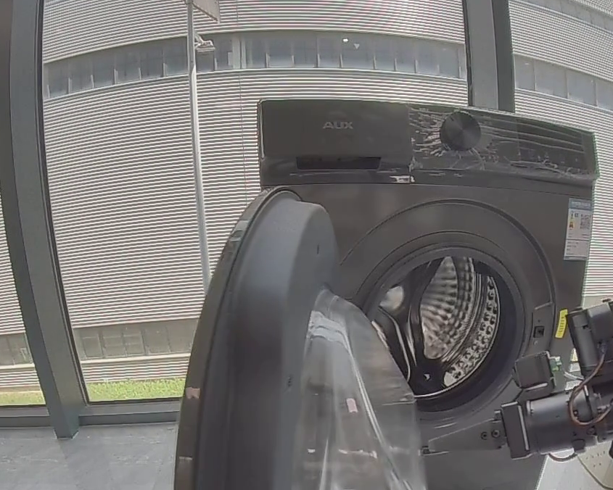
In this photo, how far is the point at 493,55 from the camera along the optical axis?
108.9cm

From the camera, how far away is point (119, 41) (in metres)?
1.10

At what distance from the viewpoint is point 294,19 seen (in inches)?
45.06

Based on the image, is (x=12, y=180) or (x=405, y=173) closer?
(x=405, y=173)

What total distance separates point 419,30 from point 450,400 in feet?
3.79

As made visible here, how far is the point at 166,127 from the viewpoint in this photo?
114.9 centimetres

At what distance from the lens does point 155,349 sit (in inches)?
47.54

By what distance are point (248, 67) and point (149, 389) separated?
1.13m

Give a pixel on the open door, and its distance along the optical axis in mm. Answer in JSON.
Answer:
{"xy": [244, 453], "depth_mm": 145}

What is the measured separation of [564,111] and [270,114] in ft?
4.18

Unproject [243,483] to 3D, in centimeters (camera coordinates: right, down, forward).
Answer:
(-2.8, 10.2, 14.0)

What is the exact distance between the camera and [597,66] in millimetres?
1258

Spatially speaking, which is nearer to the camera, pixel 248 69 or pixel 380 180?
pixel 380 180

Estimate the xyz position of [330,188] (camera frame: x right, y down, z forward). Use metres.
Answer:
(0.033, -0.080, 0.541)

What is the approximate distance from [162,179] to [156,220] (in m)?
0.13

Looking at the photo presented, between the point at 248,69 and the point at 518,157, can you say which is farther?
the point at 248,69

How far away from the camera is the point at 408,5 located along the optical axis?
1180 mm

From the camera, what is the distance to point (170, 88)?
113.7 centimetres
